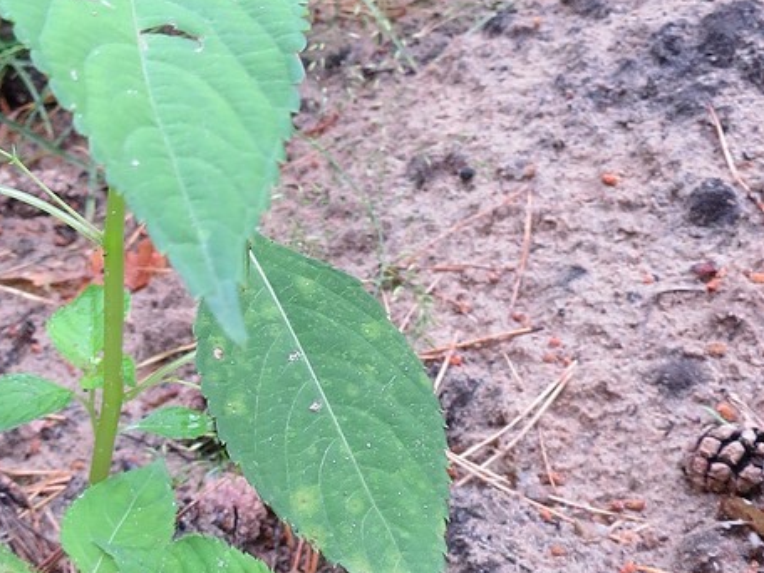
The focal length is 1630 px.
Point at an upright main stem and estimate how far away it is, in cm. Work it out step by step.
Location: (109, 339)
Edge pixels: (99, 480), (116, 191)
Size in the image = √((116 - 99)² + (480 - 191)²) = 289 px
True size ≈ 6.7 cm
Depth = focal length · true size / size in the image = 1630 · 6.7 / 289 = 37.8 cm
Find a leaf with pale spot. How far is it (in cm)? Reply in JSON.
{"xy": [334, 423], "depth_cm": 35.9}
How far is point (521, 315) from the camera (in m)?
0.489
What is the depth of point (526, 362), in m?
0.476
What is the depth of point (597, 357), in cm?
46.8
